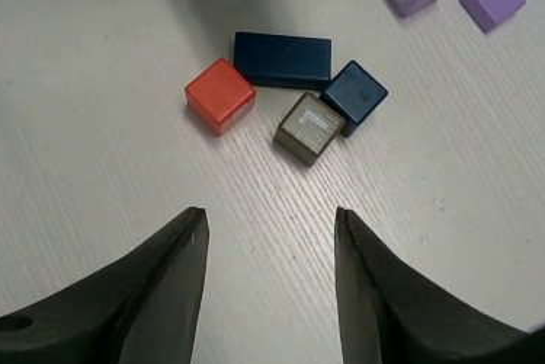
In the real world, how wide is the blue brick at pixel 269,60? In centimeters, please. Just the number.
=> 3.1
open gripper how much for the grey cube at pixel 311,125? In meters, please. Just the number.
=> 0.028
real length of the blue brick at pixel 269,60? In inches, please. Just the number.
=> 2.3
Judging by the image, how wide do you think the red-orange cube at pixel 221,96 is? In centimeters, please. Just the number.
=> 3.2
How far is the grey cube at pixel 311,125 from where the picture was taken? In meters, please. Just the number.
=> 0.326
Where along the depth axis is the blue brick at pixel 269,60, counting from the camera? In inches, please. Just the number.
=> 13.6
